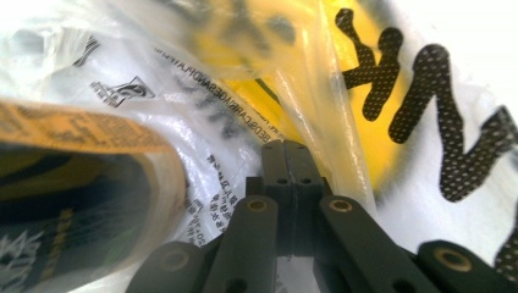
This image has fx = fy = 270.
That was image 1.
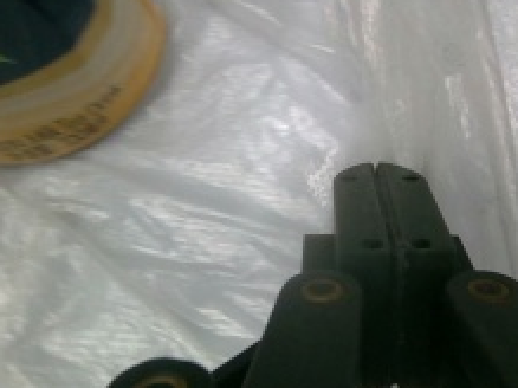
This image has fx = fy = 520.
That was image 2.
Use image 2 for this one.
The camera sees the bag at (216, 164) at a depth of ten centimetres.
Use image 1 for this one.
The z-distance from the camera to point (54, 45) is eleven centimetres.
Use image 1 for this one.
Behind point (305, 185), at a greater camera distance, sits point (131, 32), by four centimetres.
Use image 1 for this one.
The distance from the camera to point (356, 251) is five centimetres.
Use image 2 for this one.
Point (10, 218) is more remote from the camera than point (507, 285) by three centimetres.
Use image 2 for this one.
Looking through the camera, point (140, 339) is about nine centimetres away.
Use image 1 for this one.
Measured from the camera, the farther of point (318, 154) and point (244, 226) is point (318, 154).
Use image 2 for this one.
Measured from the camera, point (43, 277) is ten centimetres away.
